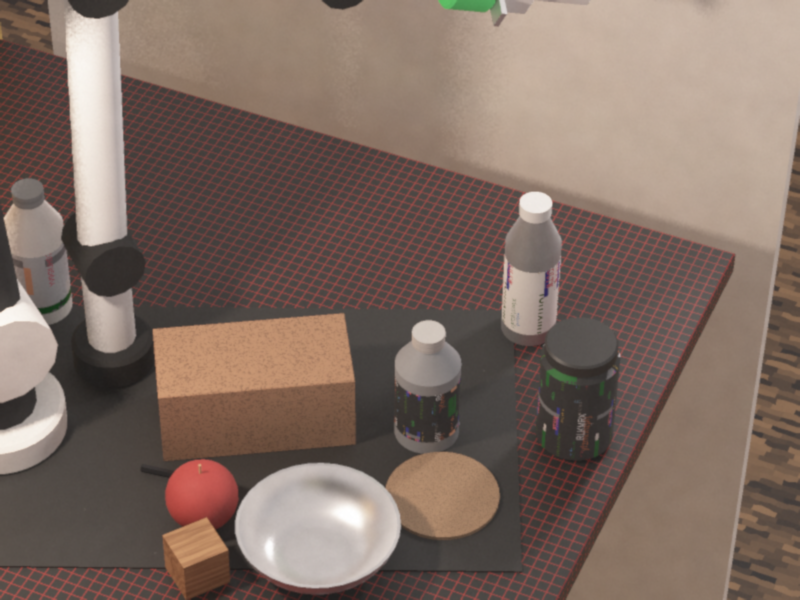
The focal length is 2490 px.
(1) How distant is the spot at pixel (307, 464) from the jar located at (577, 389)?
Solution: 0.25 m
(2) what depth is the spot at pixel (6, 399) at
Solution: 2.24 m
(3) The block located at (196, 558) closer than 1 m to the lens? (Y/N)
Solution: N
(4) Need depth of the bowl located at (318, 528) from the camera.
Solution: 2.24 m
(5) Depth estimate for the box located at (255, 386), please.
Solution: 2.26 m
